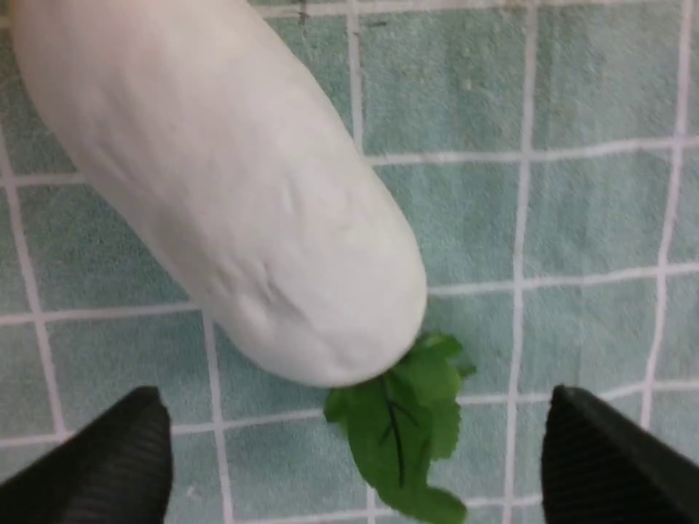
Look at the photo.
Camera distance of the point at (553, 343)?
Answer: 210 mm
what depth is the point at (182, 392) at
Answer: 201 mm
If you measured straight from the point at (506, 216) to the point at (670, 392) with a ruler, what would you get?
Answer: 88 mm
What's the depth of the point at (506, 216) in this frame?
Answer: 195 mm
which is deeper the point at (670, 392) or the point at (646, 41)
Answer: the point at (670, 392)
